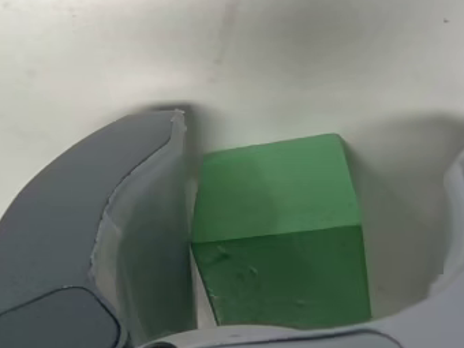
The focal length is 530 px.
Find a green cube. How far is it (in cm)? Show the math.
Position in the image: (277, 240)
Edges: (192, 248), (360, 226)
Apparent span = √((360 - 192)² + (248 - 226)²) = 169 px
Physical span ≈ 3.6 cm
Depth = focal length × physical span / apparent span = 530 × 3.6 / 169 = 11.3 cm
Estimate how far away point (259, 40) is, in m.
0.132
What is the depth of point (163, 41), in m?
0.136
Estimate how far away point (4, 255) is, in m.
0.084
